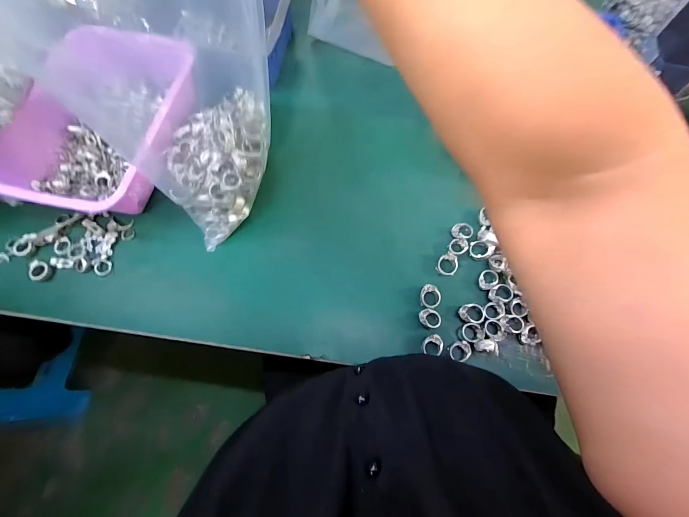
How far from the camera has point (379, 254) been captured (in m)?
0.48

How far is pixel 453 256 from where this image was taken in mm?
422

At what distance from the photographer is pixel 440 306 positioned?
0.42 meters

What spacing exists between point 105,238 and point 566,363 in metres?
0.56

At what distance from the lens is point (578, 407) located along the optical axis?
0.488ft

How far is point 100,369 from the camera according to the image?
3.454 feet

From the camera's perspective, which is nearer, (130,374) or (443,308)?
(443,308)

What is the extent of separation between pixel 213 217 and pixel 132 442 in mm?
1061

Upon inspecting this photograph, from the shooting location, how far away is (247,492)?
0.19m

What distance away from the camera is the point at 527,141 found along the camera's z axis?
149mm

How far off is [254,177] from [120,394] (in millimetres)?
1092

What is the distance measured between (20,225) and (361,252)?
1.677ft

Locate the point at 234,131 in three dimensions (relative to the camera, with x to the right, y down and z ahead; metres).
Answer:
(-0.136, -0.157, 0.386)

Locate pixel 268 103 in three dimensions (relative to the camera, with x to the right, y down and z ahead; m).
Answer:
(-0.097, -0.200, 0.400)

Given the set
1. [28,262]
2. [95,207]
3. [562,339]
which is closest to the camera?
[562,339]

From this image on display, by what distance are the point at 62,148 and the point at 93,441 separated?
3.365ft

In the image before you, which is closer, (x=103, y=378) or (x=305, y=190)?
(x=305, y=190)

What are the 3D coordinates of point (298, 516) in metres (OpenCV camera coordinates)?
(-0.026, 0.147, 0.177)

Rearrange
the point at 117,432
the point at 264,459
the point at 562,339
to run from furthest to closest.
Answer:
the point at 117,432 → the point at 264,459 → the point at 562,339

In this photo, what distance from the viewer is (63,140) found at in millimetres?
476

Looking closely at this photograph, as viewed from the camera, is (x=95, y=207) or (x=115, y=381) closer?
(x=95, y=207)

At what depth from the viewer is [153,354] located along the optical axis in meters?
1.11

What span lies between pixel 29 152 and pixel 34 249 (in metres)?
0.14
